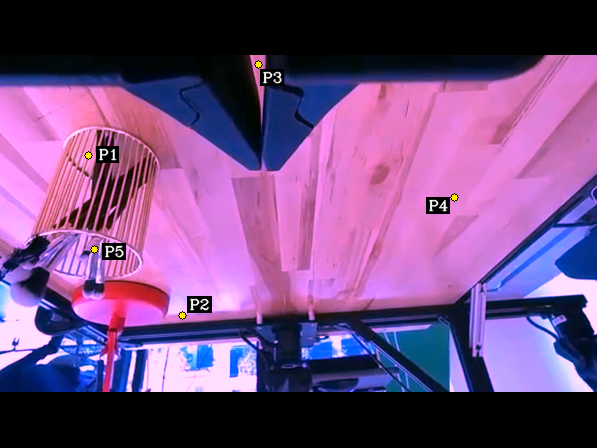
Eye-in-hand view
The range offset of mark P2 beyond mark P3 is 43.6 cm.
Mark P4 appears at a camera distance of 40.5 cm.
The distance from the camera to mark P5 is 25.8 cm.
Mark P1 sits 27.4 cm from the camera.
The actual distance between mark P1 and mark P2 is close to 47.2 cm.
